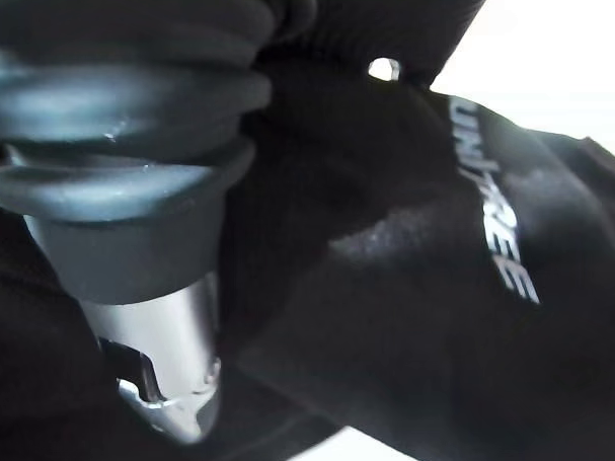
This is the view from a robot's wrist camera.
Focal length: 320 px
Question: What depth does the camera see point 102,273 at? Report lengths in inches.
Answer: I'd say 2.4 inches.

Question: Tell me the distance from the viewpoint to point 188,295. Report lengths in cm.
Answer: About 7.2 centimetres from the camera.

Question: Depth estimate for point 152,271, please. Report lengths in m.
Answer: 0.063 metres from the camera.

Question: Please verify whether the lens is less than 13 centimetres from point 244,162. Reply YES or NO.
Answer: YES

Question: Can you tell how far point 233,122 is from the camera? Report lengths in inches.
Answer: Roughly 2.5 inches.

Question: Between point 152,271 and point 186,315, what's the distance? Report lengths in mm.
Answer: Looks like 16 millimetres.

